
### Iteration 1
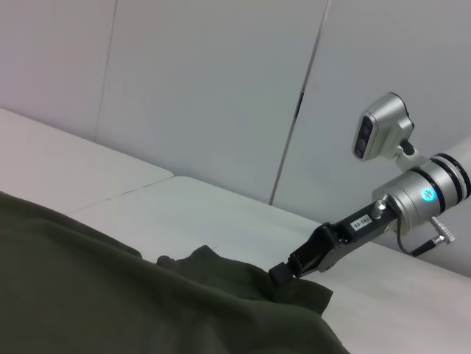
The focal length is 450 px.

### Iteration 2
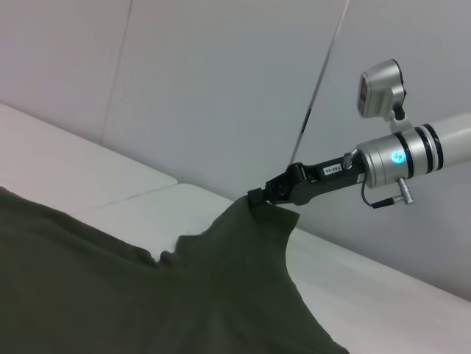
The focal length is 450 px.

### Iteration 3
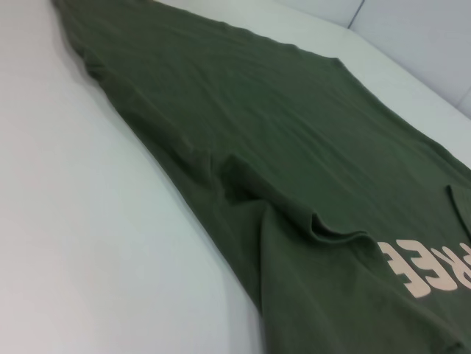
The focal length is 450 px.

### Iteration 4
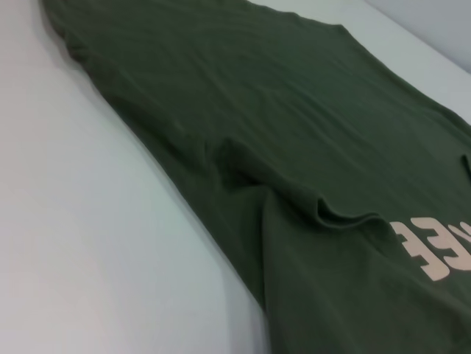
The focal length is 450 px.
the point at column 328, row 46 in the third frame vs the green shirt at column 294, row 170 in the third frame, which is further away the point at column 328, row 46 in the third frame
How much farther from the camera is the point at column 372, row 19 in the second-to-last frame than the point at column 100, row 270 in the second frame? 72.0 cm
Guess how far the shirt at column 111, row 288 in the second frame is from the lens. around 41.0 cm
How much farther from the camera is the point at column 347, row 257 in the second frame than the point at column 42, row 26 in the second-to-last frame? 28.7 cm
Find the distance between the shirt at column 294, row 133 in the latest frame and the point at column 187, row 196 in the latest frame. around 15.8 cm
